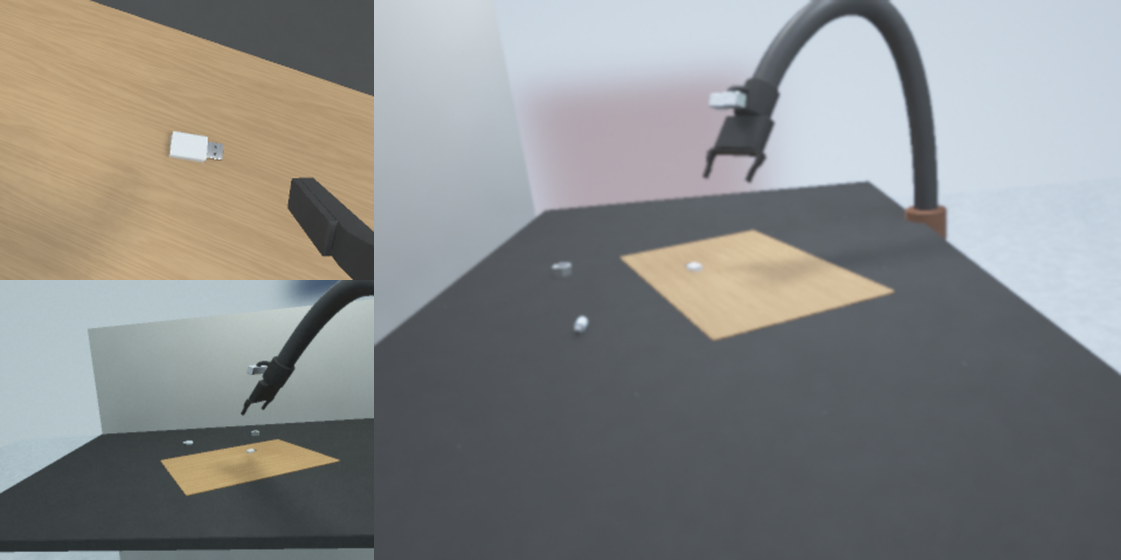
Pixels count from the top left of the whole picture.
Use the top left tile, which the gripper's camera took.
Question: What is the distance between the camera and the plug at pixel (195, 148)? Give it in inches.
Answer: 11.2 in.

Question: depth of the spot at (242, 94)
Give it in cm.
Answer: Its depth is about 31.4 cm.

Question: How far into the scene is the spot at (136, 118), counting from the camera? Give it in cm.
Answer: 29.4 cm.

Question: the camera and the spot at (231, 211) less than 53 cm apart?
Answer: yep

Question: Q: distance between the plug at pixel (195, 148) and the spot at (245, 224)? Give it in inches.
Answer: It comes to 2.5 in.

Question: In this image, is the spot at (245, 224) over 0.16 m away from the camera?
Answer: yep

